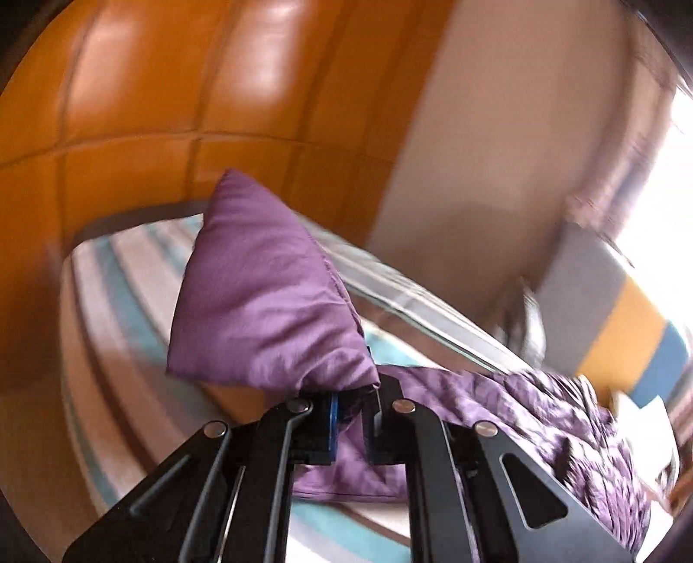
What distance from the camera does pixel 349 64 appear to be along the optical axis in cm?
71.9

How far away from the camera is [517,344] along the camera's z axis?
2.013 ft

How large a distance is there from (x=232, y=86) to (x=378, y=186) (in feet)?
3.365

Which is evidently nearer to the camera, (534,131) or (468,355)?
(468,355)

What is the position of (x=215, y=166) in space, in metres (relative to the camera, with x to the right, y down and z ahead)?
(-0.365, -0.338, 0.623)

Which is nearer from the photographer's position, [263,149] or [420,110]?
[263,149]

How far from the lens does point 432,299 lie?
42.7 centimetres

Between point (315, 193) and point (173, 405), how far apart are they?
1010 mm

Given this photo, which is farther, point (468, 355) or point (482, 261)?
point (482, 261)

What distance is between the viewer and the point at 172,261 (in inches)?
12.31

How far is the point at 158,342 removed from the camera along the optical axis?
202 mm

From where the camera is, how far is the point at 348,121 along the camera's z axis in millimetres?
922

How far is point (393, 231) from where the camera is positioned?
153.9 cm

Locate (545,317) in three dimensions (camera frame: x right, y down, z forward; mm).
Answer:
(773, 113, 818)

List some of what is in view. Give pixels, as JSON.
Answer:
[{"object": "purple jacket", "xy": [268, 295]}, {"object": "striped bed sheet", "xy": [108, 303]}]

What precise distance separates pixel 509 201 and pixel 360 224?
830mm

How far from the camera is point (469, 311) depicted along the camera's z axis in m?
1.342

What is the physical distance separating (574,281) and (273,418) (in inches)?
44.68
